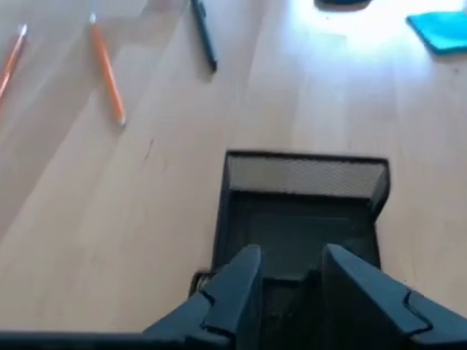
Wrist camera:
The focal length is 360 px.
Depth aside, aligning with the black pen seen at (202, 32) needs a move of 6.4 centimeters to the left and 9.7 centimeters up.
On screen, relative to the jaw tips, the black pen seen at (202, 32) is higher.
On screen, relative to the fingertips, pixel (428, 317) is lower.
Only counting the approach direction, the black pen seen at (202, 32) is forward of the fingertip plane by 32.9 centimeters.
